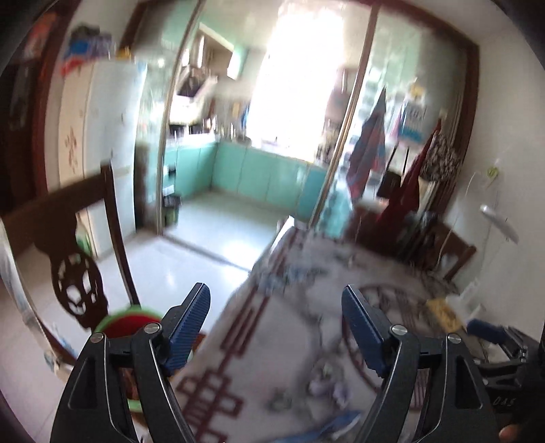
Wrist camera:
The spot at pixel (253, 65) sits 2.57 meters from the camera.
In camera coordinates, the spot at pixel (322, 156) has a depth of 2.82 meters.
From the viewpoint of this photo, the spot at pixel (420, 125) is 0.83 meters away.
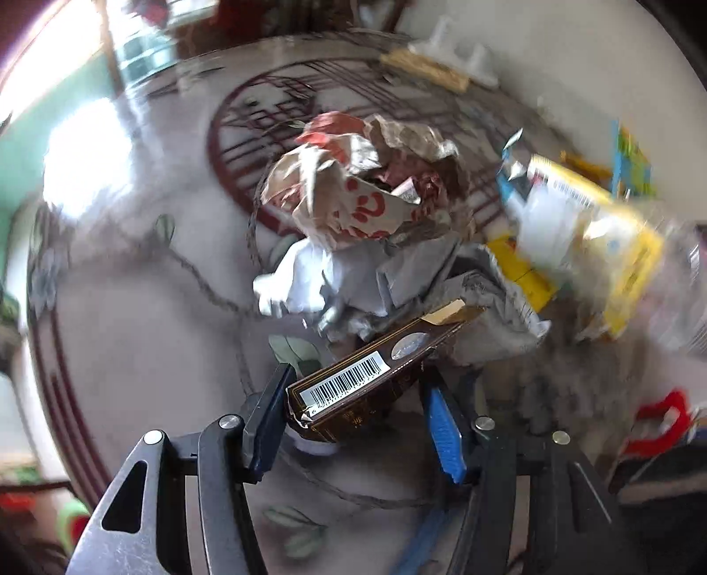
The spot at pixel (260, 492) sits 0.12 meters from the camera.
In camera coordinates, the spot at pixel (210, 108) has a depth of 0.23 meters.
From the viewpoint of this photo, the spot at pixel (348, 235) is 0.11 meters away.
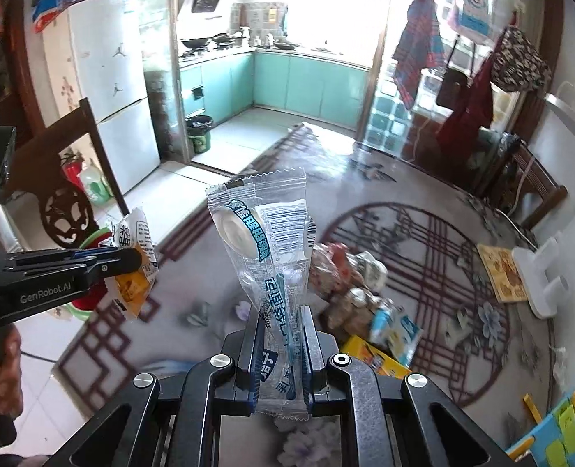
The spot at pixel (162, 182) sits 1.71 meters from the camera.
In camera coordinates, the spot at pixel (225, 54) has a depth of 1.93 meters.
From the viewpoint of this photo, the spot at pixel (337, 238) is 0.44 meters away.
